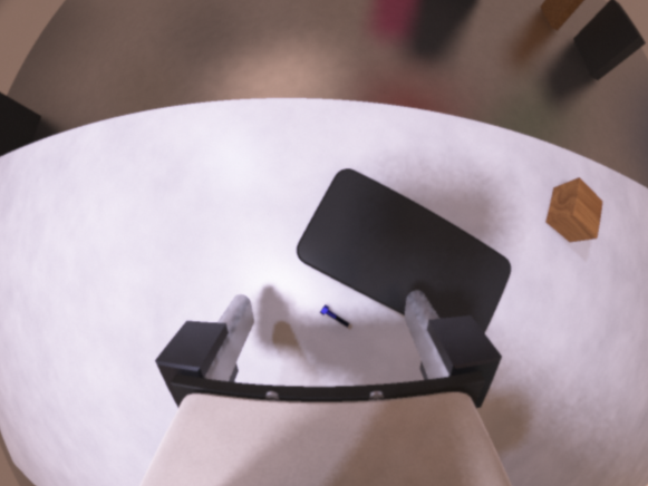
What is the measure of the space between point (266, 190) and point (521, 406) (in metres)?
0.288

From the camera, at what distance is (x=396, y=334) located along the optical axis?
0.598 ft

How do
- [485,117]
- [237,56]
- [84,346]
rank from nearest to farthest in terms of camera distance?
[84,346] → [485,117] → [237,56]

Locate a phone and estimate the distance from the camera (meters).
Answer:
(400, 251), 0.180 meters

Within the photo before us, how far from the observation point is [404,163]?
19.4 centimetres

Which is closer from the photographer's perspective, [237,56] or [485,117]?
[485,117]

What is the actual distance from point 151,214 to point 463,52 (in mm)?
1755

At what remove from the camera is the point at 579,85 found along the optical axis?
1.160 m

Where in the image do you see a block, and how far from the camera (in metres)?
(574, 211), 0.148 metres

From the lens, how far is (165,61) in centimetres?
125.2

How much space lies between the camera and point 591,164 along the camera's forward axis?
0.619ft

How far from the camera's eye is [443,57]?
1187 millimetres

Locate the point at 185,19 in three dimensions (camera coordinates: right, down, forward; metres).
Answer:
(-0.973, -1.556, 1.292)

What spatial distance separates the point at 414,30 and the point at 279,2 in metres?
0.865

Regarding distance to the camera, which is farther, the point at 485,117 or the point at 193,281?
the point at 485,117

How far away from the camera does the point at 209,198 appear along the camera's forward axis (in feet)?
0.644

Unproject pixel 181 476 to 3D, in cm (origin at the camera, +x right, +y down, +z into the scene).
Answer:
(-3.7, 5.9, 4.5)

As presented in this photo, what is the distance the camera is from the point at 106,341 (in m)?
0.188

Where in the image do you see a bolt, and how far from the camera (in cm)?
(334,316), 18.0 cm

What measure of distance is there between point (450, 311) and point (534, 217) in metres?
0.116
